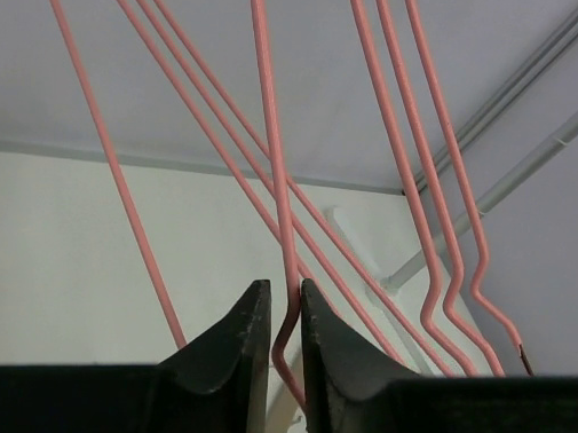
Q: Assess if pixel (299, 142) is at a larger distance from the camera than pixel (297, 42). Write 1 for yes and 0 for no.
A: 1
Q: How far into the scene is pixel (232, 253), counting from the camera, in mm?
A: 703
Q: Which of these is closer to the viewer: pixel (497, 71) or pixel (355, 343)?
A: pixel (355, 343)
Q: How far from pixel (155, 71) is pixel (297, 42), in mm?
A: 211
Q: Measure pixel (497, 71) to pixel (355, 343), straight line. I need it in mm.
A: 909
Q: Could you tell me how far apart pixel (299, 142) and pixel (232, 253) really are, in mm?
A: 268
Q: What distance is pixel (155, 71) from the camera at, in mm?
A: 637
